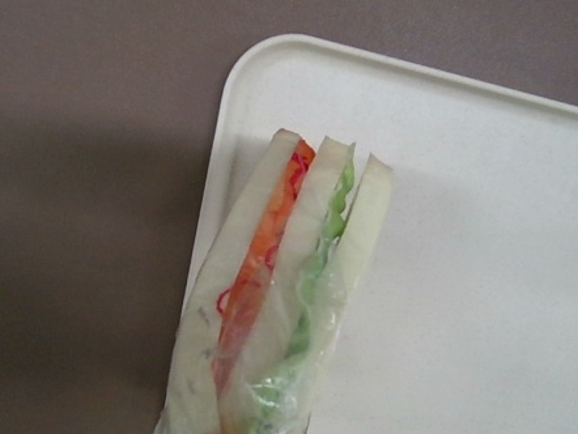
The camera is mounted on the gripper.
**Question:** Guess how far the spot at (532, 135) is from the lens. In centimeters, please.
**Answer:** 25.5 cm.

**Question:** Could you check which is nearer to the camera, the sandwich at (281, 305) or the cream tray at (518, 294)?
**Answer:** The sandwich.

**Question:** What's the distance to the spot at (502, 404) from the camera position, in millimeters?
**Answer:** 279 mm.

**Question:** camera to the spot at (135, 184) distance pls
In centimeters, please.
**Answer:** 26.3 cm.

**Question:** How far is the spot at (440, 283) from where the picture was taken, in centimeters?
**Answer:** 26.8 cm.

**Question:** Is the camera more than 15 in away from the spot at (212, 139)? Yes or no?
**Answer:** No.

